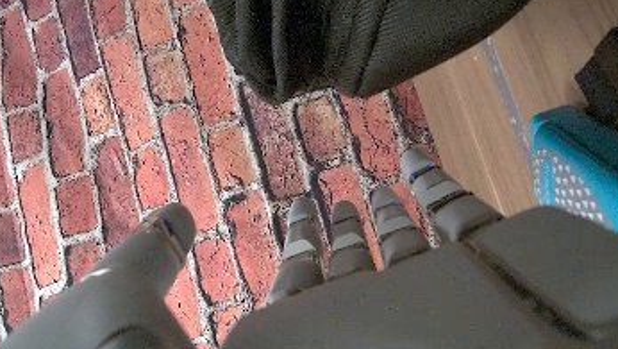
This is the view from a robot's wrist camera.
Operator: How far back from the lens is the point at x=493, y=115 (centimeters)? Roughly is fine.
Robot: approx. 34 centimeters
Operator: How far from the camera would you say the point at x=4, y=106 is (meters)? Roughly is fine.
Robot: approx. 0.67 meters
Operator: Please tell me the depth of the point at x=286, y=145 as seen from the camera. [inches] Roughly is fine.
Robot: approx. 23 inches
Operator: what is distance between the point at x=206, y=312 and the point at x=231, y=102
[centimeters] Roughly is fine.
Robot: approx. 29 centimeters
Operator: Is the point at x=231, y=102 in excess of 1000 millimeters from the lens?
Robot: no
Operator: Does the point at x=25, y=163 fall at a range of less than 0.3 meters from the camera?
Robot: no
